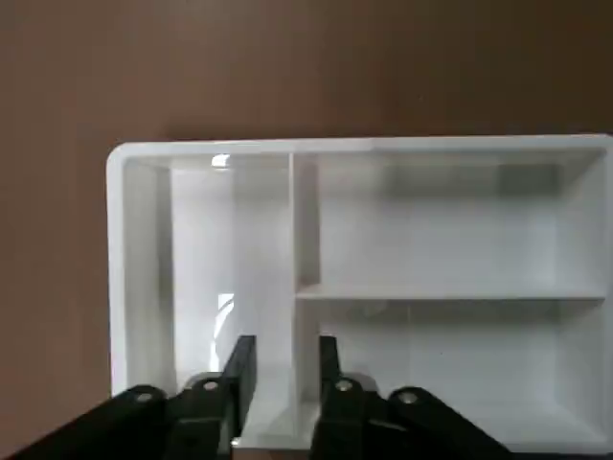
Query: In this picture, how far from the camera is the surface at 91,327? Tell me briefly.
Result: 21.3 centimetres.
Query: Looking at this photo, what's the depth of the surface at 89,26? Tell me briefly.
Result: Depth: 20.7 centimetres.
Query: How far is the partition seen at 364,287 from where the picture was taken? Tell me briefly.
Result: Close to 20.3 centimetres.
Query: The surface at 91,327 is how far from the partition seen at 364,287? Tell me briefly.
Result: About 15.8 centimetres apart.
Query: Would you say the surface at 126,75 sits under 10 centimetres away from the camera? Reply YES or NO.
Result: NO
